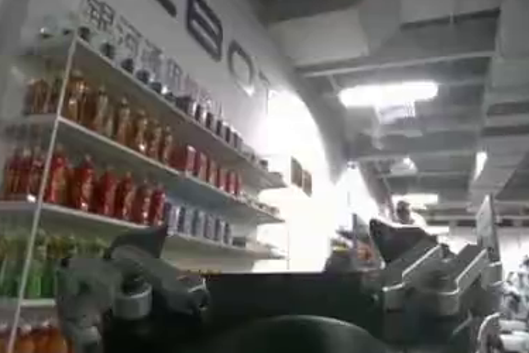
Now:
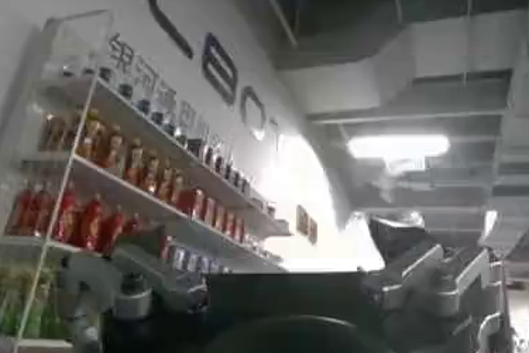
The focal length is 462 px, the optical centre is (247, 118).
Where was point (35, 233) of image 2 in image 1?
[28, 197]
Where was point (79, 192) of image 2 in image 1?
[68, 154]
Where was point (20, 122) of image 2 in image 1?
[1, 87]
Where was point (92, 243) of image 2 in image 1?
[85, 204]
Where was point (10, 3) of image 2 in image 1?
out of view
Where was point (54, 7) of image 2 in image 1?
out of view
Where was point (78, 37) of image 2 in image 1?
out of view
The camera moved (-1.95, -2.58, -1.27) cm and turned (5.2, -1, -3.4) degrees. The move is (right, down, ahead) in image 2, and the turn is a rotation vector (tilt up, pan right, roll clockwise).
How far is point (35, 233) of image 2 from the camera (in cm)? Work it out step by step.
In image 1: (28, 197)
Lens distortion: small
Corrected for the turn = (28, 197) rotated by (-5.2, 1, 3.4) degrees = (28, 227)
Shift in x = 28 - 35 = -7 px, too small to triangulate
Depth by eye ≈ 166.8 cm
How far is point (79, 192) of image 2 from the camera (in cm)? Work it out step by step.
In image 1: (68, 154)
Lens distortion: small
Corrected for the turn = (68, 154) rotated by (-5.2, 1, 3.4) degrees = (72, 186)
Shift in x = 72 - 79 = -7 px, too small to triangulate
Depth by eye ≈ 188.9 cm
